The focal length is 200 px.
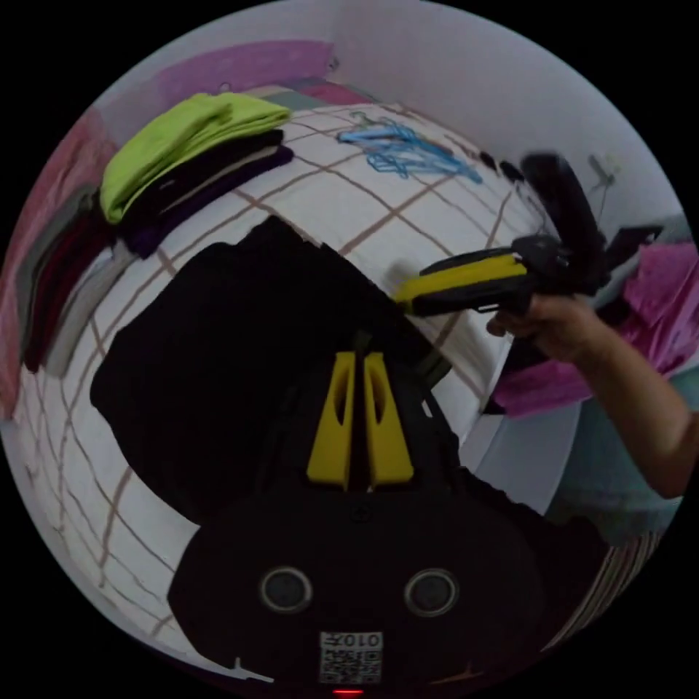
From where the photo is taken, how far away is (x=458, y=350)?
302 millimetres

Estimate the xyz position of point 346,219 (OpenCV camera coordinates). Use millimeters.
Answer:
(-14, -241, 311)

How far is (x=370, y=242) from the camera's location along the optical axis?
0.309 metres

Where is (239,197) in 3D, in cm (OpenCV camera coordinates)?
(-22.3, -30.9, 28.5)

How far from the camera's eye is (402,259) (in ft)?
1.028

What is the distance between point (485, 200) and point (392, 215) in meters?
0.434

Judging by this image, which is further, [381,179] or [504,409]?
[504,409]

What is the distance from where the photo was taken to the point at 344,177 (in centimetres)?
34.2

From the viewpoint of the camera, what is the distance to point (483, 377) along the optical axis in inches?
12.36

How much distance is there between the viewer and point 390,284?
29.6 centimetres

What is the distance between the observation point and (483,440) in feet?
4.169

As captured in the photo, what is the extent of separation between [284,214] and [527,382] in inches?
26.64

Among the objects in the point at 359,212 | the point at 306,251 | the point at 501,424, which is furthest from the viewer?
the point at 501,424

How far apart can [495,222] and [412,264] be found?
16.02 inches

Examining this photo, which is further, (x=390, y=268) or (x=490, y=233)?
(x=490, y=233)

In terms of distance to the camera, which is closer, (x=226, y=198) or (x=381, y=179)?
(x=226, y=198)

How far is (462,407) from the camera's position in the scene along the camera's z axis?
29.0 centimetres

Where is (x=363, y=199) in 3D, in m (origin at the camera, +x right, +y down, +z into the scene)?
(0.019, -0.312, 0.333)

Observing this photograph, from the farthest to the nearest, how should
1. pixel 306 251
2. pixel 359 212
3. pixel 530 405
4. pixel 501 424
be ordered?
pixel 501 424
pixel 530 405
pixel 359 212
pixel 306 251

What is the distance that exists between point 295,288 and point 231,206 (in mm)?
261

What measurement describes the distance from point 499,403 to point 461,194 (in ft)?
2.128

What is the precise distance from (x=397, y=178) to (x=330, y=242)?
11.89 inches

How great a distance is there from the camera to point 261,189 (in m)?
0.298
